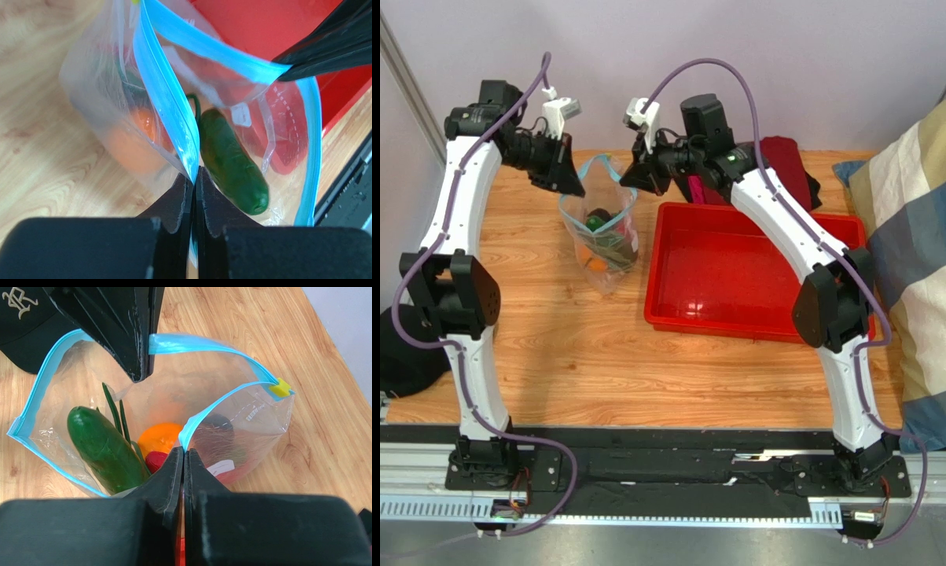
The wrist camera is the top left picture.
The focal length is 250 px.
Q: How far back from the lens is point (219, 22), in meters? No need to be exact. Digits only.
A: 0.38
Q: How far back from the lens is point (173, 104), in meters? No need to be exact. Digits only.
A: 0.12
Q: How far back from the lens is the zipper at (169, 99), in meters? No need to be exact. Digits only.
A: 0.12
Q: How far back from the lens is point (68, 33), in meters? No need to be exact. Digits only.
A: 0.31
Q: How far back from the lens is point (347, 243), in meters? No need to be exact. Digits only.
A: 0.03
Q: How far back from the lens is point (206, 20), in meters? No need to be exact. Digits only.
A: 0.38
